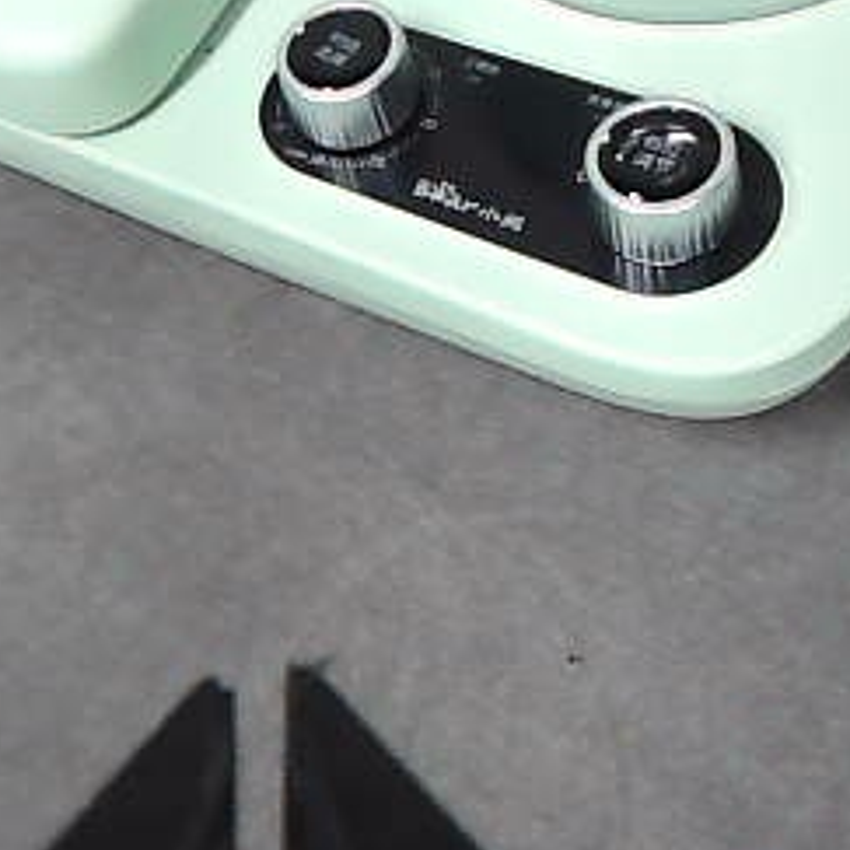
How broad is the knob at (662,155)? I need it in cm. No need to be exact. 3 cm
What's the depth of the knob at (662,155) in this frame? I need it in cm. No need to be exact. 35 cm
